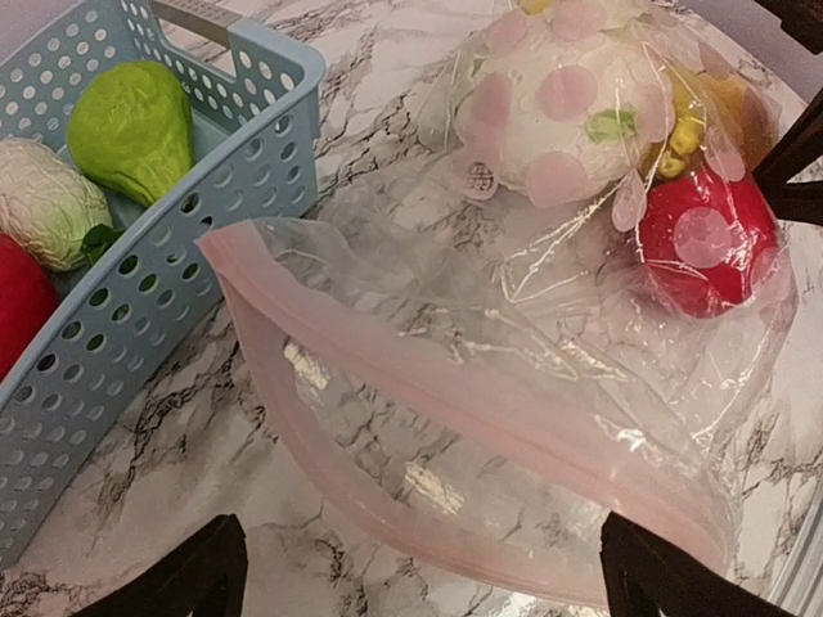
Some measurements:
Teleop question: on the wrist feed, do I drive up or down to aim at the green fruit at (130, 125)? up
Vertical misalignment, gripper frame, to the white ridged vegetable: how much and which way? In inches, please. 2.9 in up
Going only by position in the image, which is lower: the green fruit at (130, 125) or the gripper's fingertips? the gripper's fingertips
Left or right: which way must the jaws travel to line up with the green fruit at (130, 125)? left
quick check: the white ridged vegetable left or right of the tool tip left
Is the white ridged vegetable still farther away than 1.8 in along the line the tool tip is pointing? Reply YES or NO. YES
